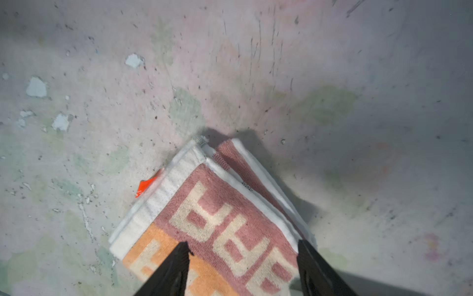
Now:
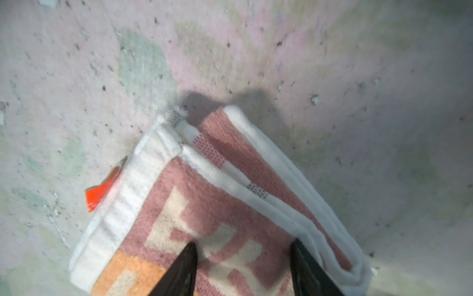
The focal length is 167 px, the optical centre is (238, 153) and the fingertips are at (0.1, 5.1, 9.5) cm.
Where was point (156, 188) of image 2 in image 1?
[187, 181]
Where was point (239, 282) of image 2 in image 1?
[232, 248]
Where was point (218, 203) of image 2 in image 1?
[224, 190]
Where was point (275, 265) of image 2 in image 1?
[254, 234]
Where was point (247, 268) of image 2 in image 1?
[237, 237]
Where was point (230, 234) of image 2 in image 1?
[229, 210]
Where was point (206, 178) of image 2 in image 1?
[218, 176]
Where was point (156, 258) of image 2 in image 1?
[174, 234]
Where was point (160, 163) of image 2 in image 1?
[192, 166]
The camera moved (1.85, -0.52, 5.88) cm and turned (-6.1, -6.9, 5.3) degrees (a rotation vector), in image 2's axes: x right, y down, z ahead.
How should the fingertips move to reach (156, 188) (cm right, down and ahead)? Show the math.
In image 1: (187, 181)
Lens distortion: small
Without the rotation = (187, 181) rotated by (6.1, 6.9, -5.3) degrees = (211, 166)
Disparity in x = 211 - 156 = 55 px
Pixels from centre = 211 - 238 = -27 px
Depth = (focal length * move right - pixels from centre * move ahead) / disparity = (167 * 1.85 - (-27) * 5.88) / 55 = (308.95 - (-158.76)) / 55 = 467.71 / 55 = 8.5 cm
Right of the camera = (x - centre x) * depth / focal length = (156 - 238) * 8.5 / 167 = -4.2 cm
Down from the camera = (y - centre y) * depth / focal length = (188 - 153) * 8.5 / 167 = 1.8 cm
Offset = (right, down, depth) - fingertips = (-4.2, 1.8, 8.5) - (0.1, 5.1, 9.5) = (-4.3, -3.3, -1.0) cm
Between the fingers? no
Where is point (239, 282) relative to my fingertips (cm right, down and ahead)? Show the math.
In image 1: (232, 248)
Lens distortion: small
Without the rotation = (232, 248) rotated by (6.1, 6.9, -5.3) degrees = (260, 225)
Disparity in y = 225 - 282 = -57 px
Pixels from centre = 225 - 153 = 72 px
Depth = (focal length * move down - pixels from centre * move ahead) / disparity = (167 * (-0.52) - 72 * 5.88) / (-57) = (-86.84 - 423.36) / (-57) = -510.2 / (-57) = 9.0 cm
Right of the camera ~ 0.1 cm
Down from the camera ~ 6.5 cm
Offset = (right, down, depth) - fingertips = (0.1, 6.5, 9.0) - (0.1, 5.1, 9.5) = (0.0, 1.4, -0.5) cm
Between the fingers? maybe
